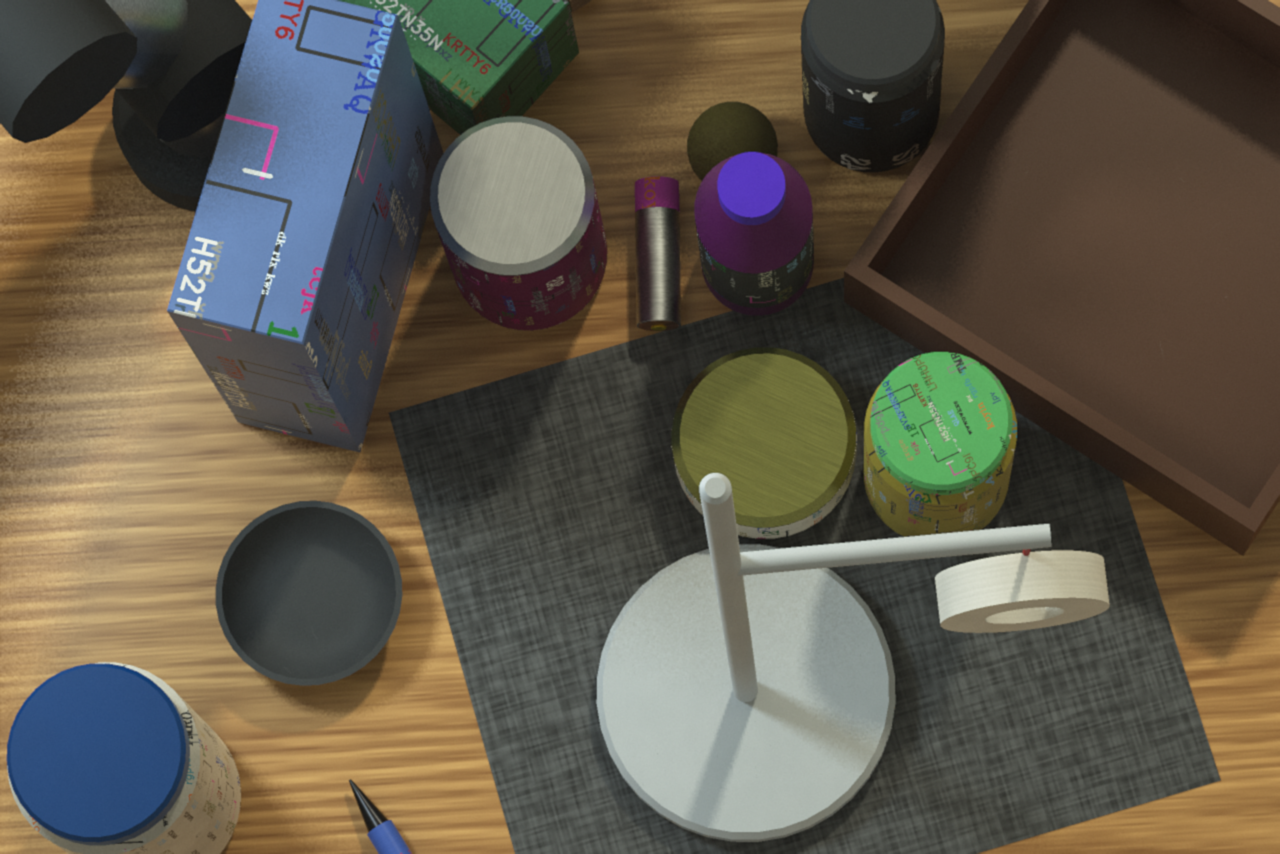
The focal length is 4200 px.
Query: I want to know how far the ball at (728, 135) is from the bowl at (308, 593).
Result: 29 centimetres
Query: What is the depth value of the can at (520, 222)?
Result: 187 centimetres
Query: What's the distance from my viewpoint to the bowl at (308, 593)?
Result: 195 centimetres
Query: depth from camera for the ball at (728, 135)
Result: 195 centimetres
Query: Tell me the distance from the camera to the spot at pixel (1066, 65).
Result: 199 centimetres
